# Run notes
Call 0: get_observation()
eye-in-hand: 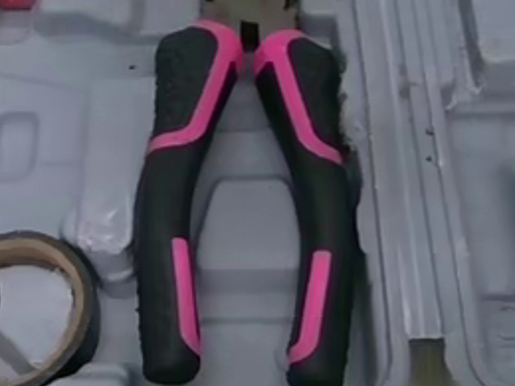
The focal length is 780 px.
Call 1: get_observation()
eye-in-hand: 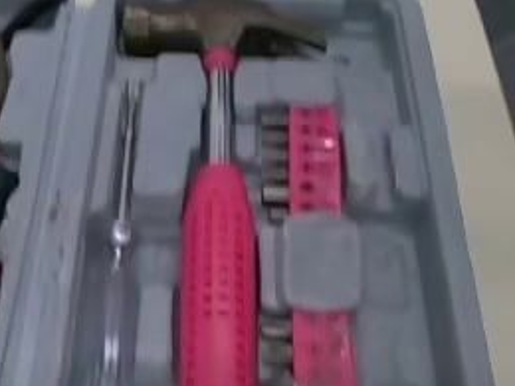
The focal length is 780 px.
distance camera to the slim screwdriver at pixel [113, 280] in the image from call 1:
0.222 metres
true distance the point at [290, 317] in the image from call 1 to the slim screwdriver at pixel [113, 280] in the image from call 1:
0.051 metres
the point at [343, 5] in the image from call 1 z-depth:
0.292 metres
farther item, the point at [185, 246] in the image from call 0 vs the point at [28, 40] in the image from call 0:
The point at [28, 40] in the image from call 0
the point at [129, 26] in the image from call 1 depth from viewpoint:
0.279 metres
